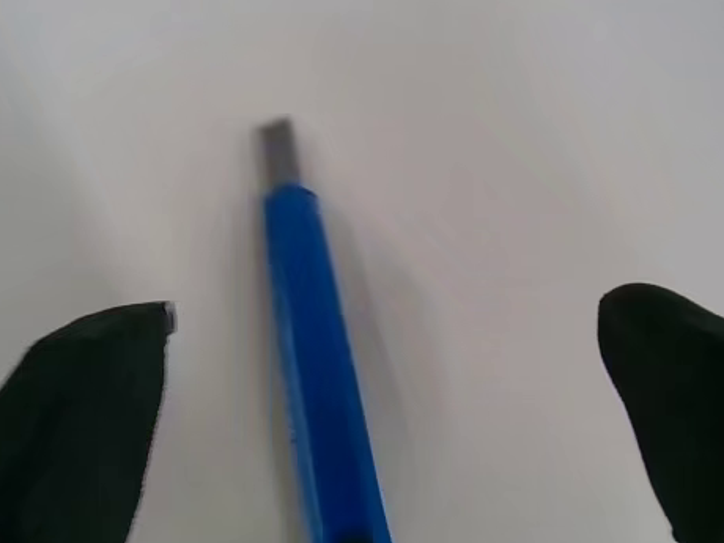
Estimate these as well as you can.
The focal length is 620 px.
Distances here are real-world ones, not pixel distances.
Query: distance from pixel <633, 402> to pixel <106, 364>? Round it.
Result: approximately 3 in
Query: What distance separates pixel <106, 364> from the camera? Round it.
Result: approximately 3 in
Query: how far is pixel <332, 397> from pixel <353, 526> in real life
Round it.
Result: approximately 1 in
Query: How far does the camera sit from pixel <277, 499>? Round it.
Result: approximately 5 in
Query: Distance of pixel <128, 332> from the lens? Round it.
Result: approximately 3 in
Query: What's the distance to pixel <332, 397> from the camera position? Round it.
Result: approximately 6 in
